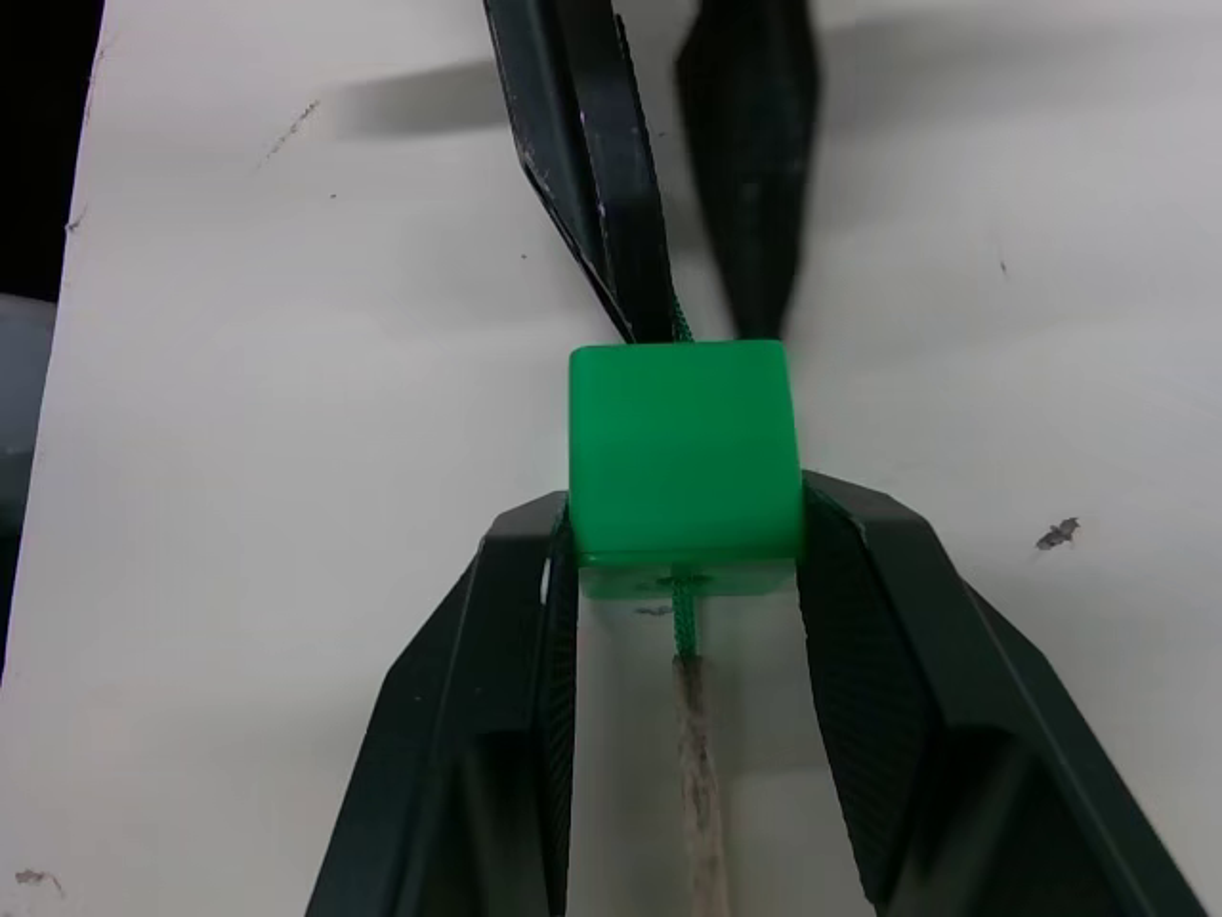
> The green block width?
26 mm
